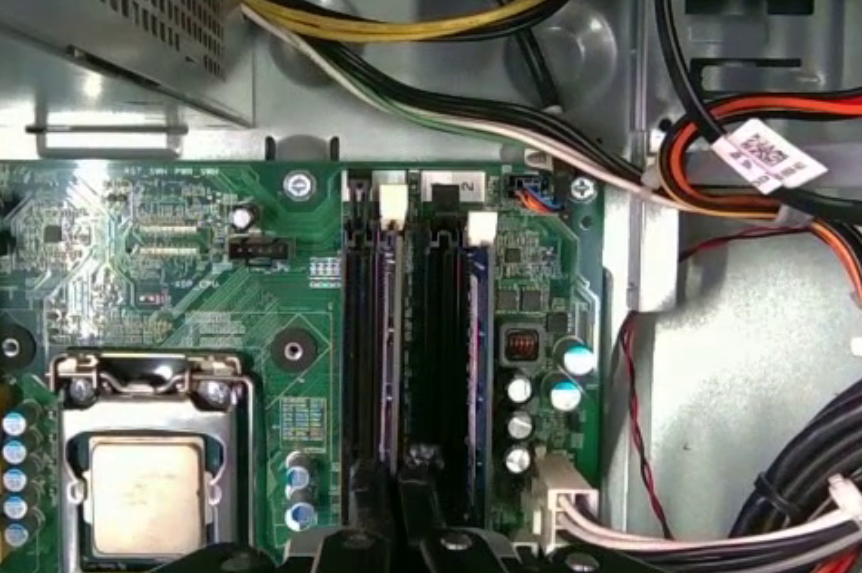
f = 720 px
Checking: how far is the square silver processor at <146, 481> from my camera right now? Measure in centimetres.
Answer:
18.5 cm
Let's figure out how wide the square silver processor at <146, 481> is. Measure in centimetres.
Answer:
3.1 cm
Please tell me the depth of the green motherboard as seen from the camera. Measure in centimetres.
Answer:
18.9 cm
